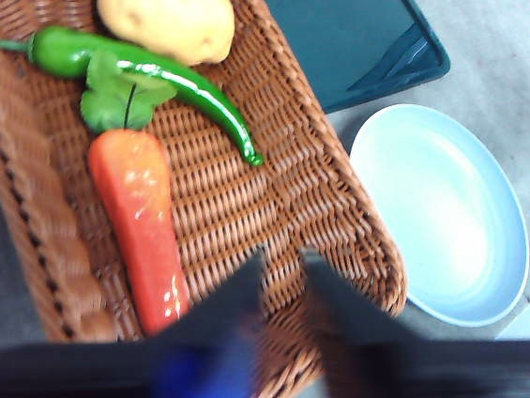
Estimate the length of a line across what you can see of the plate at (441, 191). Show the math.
Actual span ~ 20.4 cm
Opposite edges: (401, 104), (494, 321)
Span in pixels = sqrt((494 - 401)**2 + (321 - 104)**2) = 236 px
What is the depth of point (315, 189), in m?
0.298
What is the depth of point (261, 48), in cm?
31.4
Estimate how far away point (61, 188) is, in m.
0.248
